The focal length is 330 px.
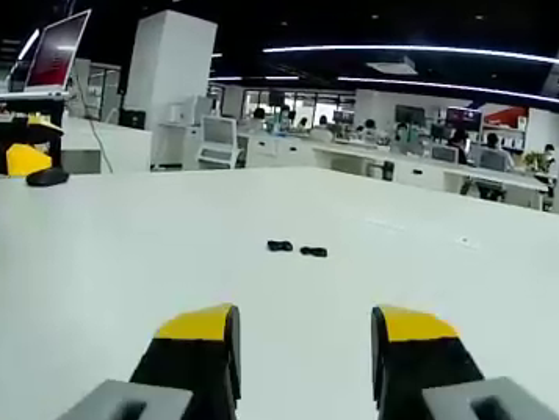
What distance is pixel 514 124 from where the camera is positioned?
4.047m

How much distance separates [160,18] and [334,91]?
10.092 ft

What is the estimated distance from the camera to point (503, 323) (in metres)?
0.266

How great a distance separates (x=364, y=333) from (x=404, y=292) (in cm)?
10.6

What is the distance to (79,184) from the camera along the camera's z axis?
0.607 m

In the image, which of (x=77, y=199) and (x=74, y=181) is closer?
(x=77, y=199)

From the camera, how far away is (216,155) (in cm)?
361.8

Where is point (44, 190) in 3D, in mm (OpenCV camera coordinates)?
(-446, -20, 509)

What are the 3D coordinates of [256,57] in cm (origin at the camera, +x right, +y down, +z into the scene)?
(-43.2, -254.2, 510.8)

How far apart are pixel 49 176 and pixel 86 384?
1.817 feet

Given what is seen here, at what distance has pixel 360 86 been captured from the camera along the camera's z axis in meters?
4.720

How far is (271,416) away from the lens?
165 mm

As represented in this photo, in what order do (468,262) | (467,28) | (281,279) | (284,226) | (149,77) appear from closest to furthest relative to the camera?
(281,279)
(468,262)
(284,226)
(467,28)
(149,77)

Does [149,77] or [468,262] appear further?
[149,77]

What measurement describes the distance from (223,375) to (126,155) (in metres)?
2.361

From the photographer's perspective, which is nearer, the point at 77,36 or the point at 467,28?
the point at 77,36

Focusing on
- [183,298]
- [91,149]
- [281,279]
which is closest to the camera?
[183,298]

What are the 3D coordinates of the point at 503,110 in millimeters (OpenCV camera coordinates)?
(3485, -1465, 4109)

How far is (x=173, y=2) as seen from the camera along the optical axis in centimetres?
421.0

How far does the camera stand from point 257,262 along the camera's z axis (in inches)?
15.45

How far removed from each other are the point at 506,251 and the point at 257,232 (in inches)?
17.70

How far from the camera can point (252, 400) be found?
17.7 centimetres

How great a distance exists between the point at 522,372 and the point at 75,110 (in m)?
5.912
